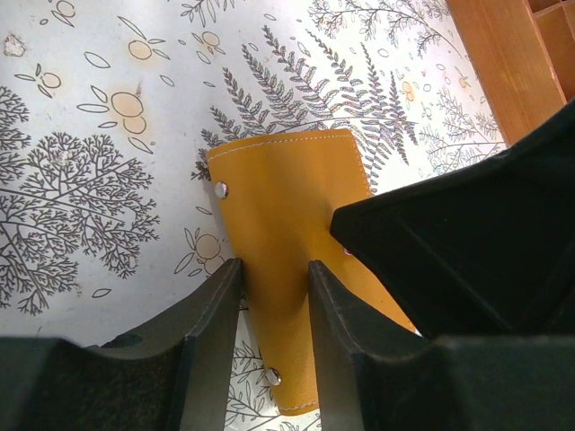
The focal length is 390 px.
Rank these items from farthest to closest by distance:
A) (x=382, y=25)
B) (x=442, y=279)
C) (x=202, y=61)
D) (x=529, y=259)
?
(x=382, y=25), (x=202, y=61), (x=442, y=279), (x=529, y=259)

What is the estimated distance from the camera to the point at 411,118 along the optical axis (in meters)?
0.248

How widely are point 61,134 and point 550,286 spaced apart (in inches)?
5.60

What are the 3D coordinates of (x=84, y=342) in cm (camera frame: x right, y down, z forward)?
(-6.3, 3.9, 11.7)

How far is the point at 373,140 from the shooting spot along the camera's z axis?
22.0cm

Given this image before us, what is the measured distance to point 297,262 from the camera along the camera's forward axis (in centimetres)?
14.8

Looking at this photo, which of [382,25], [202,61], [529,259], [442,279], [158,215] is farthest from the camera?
[382,25]

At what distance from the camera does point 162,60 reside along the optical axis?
151 mm

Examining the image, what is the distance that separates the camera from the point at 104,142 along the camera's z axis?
13.2 centimetres

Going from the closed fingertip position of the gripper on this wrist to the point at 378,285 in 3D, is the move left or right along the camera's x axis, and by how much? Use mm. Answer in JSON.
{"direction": "right", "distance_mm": 45}

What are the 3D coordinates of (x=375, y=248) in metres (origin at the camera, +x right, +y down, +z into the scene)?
(0.031, 0.012, 0.138)

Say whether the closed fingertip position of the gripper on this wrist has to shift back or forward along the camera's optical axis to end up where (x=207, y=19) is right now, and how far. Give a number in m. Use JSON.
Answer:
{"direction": "forward", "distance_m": 0.019}

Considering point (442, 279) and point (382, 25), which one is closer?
point (442, 279)

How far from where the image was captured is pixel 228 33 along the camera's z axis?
0.173 meters

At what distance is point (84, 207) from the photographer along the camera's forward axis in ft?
0.407

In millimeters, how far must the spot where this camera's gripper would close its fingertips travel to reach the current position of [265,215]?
21

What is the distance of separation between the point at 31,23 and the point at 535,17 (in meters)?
0.328

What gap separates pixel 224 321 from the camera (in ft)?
0.350

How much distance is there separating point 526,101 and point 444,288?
257 mm

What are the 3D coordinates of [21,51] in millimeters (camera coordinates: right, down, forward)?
(-86, -53, 122)

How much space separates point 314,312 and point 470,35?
0.933 feet

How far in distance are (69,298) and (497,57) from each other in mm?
330

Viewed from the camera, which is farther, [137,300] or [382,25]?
[382,25]

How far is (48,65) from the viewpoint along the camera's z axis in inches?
4.96

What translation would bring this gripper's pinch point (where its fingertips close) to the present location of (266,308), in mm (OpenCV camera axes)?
(-3, 15, -3)

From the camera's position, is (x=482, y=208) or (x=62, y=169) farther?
(x=62, y=169)

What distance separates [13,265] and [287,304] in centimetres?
8.9
